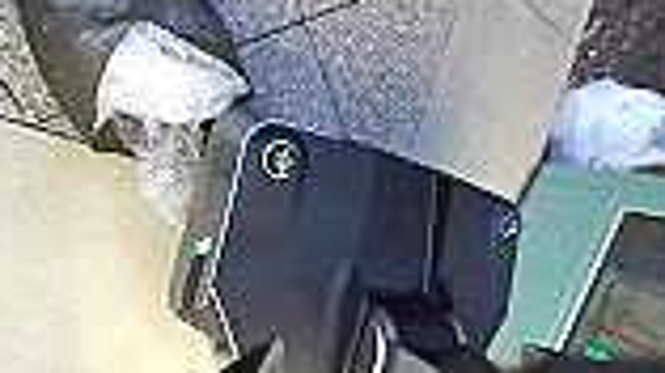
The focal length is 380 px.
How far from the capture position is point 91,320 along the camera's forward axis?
0.73 meters

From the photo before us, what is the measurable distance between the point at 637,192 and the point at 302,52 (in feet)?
3.02

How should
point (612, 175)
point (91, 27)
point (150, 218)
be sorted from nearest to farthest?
point (91, 27)
point (150, 218)
point (612, 175)

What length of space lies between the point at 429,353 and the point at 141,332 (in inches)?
22.80

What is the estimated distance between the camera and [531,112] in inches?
47.07

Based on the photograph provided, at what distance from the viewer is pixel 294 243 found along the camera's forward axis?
1.821ft

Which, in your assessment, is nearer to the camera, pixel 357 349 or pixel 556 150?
pixel 357 349

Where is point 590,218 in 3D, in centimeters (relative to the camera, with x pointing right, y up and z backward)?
(71.2, -8.8, -105.4)

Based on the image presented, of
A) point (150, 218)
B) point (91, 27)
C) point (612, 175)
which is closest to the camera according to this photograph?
point (91, 27)

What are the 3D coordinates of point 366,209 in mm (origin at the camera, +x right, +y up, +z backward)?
(56, -38, -628)

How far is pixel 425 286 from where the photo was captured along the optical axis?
70.1cm

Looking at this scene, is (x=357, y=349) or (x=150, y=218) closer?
(x=357, y=349)

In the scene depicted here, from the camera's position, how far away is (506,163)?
1166 millimetres

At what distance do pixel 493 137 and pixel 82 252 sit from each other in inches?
41.41

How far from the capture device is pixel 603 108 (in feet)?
4.16

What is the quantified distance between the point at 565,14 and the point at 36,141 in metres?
1.43

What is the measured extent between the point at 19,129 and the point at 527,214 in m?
1.27

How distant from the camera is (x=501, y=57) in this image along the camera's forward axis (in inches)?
43.28

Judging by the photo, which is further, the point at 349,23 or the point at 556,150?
the point at 556,150

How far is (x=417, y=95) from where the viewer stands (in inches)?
38.16

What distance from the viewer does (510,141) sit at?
1.16 metres

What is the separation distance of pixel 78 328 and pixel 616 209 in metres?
1.28

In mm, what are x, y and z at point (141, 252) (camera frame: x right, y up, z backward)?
(-368, -127, -745)
